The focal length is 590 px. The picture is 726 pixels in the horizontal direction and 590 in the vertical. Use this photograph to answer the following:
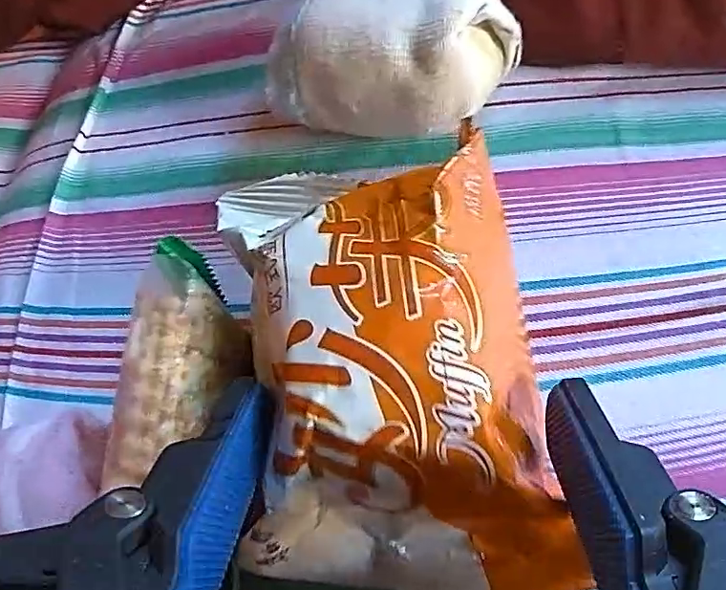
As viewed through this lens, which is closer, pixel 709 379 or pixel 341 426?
pixel 341 426

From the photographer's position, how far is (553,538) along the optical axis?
0.334ft

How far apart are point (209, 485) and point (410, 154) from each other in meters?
0.13

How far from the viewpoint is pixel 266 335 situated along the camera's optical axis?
112 mm

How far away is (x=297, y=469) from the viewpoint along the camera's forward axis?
105 millimetres

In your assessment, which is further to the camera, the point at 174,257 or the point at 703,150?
the point at 703,150

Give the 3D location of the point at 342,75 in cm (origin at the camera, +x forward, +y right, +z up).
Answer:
(16.3, -0.7, 6.3)

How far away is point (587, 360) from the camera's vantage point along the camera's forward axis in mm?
149

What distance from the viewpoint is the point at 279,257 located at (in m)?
0.12

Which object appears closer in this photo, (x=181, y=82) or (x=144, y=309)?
(x=144, y=309)

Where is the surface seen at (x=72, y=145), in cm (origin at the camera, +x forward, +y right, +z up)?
(21.4, -12.0, 5.8)

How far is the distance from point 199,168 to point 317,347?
118mm

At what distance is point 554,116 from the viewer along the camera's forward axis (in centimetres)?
18.1

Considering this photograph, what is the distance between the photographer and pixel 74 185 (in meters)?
0.21

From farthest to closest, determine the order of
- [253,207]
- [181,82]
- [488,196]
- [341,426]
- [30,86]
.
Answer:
[30,86], [181,82], [253,207], [488,196], [341,426]

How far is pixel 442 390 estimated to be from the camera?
0.10 metres

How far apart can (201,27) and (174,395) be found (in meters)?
0.18

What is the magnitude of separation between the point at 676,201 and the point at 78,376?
196 millimetres

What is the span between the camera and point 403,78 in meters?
0.16

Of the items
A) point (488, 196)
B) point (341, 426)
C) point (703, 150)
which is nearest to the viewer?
point (341, 426)

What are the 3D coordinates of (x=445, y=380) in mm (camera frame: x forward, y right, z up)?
(100, 14, -15)

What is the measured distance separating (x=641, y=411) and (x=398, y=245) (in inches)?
3.27
